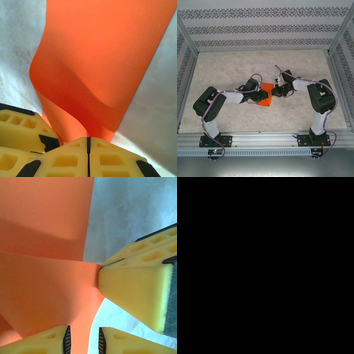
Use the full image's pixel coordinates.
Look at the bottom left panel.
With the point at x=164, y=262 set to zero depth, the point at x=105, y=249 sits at 6 cm.
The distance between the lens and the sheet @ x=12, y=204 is 9 cm.
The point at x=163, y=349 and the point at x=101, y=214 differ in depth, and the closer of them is the point at x=163, y=349.
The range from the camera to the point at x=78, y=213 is 12 cm.
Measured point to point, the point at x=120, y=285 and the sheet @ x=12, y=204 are 6 cm apart.
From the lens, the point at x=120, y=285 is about 10 cm away.
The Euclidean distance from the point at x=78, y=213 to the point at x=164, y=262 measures 6 cm.
